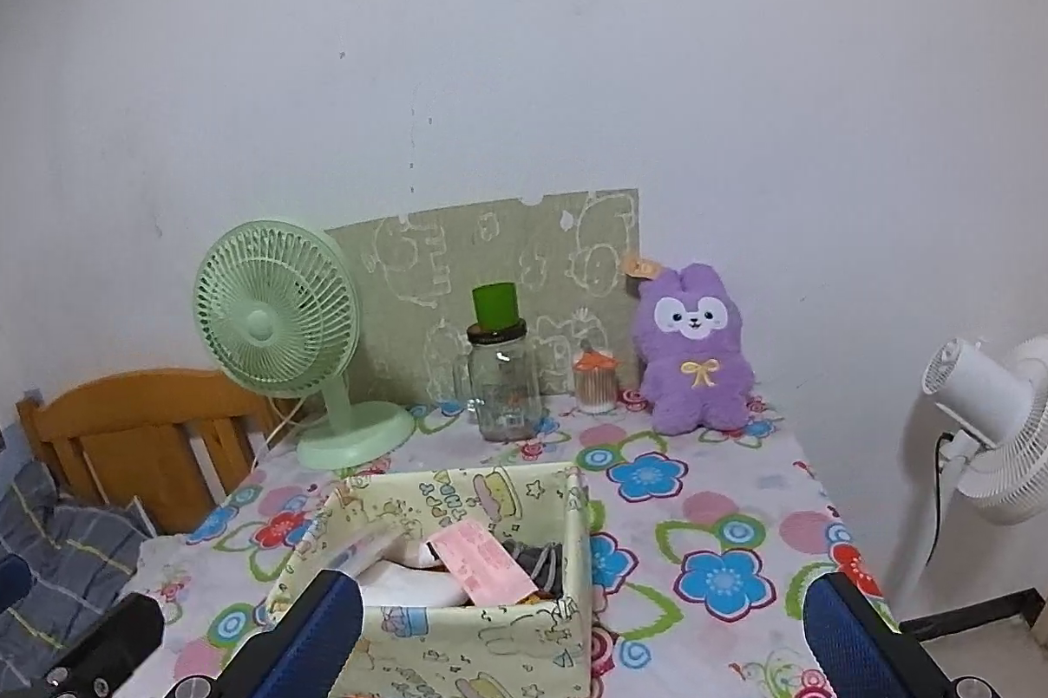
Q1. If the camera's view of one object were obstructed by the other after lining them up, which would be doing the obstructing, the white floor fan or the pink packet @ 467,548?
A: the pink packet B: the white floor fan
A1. A

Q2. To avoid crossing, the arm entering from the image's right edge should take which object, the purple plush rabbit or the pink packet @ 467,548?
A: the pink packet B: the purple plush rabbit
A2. B

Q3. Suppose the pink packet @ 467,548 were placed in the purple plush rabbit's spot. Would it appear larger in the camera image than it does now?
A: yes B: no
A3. B

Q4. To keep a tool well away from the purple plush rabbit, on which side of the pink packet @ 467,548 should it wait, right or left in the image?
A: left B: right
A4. A

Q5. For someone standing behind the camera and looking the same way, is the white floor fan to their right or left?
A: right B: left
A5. A

